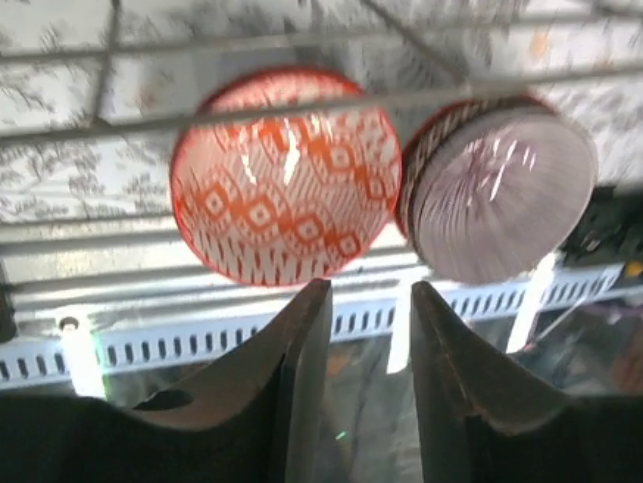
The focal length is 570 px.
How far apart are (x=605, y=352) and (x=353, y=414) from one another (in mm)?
277

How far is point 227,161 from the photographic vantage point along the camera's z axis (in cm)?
31.7

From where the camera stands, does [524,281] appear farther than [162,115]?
Yes

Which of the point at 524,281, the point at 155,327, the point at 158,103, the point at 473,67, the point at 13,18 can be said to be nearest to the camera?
the point at 13,18

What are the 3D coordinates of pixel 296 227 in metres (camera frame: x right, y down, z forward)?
(-0.015, -0.008, 0.337)

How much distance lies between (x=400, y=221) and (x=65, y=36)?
19.7 centimetres

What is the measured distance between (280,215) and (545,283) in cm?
26.9

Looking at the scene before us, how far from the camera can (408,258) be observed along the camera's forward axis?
42.9 centimetres

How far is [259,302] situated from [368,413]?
0.567 ft

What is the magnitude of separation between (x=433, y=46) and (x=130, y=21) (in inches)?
6.69

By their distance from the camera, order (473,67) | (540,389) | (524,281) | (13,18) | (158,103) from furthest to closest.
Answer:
1. (524,281)
2. (473,67)
3. (158,103)
4. (13,18)
5. (540,389)

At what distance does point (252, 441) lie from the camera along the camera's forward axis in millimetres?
65

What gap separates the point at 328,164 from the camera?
334 mm

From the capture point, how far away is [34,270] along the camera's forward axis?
14.41 inches

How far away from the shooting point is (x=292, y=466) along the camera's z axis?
0.092 meters

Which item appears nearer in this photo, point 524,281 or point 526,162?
point 526,162

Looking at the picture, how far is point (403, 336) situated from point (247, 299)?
0.457 feet

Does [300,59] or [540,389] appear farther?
[300,59]

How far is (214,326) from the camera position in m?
0.422

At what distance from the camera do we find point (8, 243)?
35.3 cm

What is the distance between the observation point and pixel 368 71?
34.0 centimetres

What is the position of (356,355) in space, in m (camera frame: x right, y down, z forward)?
(0.029, 0.093, 0.474)

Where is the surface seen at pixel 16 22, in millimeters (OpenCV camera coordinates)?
(-147, -106, 288)
